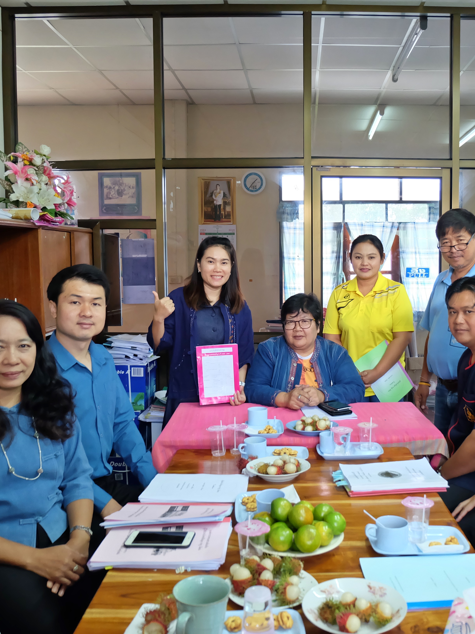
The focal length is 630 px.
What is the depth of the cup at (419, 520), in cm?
158.7
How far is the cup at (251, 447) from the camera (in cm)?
223.3
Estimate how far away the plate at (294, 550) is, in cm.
157.0
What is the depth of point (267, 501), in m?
1.69
